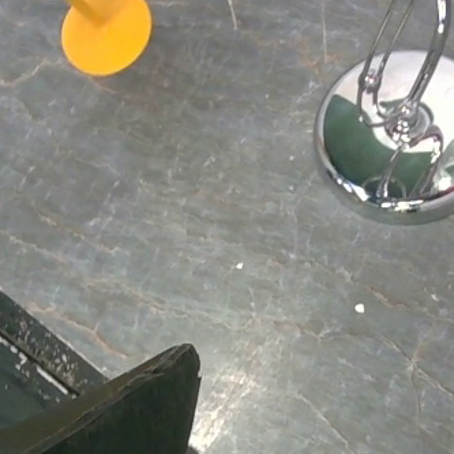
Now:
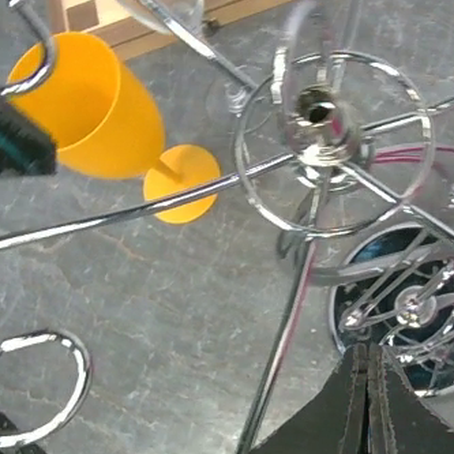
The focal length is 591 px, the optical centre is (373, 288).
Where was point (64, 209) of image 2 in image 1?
[31, 45]
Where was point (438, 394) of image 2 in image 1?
[421, 208]
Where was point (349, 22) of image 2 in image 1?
out of view
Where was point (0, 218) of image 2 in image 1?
out of view
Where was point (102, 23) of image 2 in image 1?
out of view
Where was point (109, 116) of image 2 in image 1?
out of view
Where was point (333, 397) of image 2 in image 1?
on the gripper
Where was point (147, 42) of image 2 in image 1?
out of view
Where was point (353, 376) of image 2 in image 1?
on the gripper
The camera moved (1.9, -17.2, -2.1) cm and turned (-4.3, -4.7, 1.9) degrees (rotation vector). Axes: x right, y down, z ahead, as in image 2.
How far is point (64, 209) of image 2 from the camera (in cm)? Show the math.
Same point in image 1: (31, 45)
Lens distortion: too large to triangulate
Depth ≈ 54.8 cm
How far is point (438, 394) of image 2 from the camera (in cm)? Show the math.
Same point in image 1: (421, 208)
Lens distortion: small
With the camera's turn undone = (421, 208) rotated by (4.3, 4.7, -1.9) degrees = (468, 159)
Disparity in y = 159 − 394 = -235 px
Pixels from centre = 159 − 288 = -129 px
Depth = (focal length × move down − pixels from centre × move ahead) / disparity = (591 × (-17.2) − (-129) × (-2.1)) / (-235) = (-10165.2 − 270.9) / (-235) = -10436.1 / (-235) = 44.4 cm
